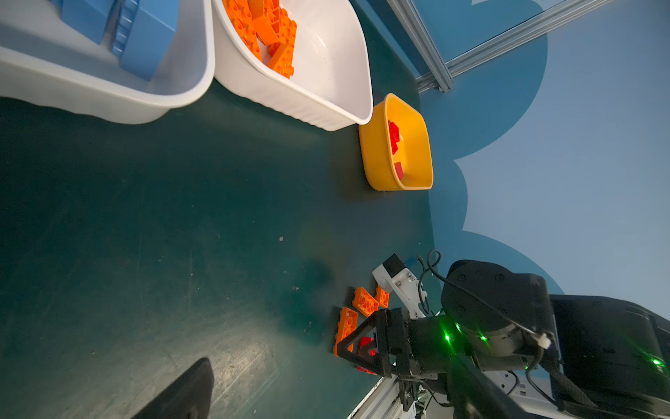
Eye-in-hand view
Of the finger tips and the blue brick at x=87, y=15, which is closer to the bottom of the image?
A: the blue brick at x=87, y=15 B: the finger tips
B
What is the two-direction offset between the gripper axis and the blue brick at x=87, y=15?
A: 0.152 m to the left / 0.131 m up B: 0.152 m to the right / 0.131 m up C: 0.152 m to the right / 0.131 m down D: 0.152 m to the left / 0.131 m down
A
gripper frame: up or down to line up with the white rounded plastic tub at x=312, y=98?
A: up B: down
A
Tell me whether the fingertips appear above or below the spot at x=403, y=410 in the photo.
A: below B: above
B
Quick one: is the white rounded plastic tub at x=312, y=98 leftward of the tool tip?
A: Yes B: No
A
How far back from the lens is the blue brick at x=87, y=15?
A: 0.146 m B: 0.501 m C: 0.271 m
A
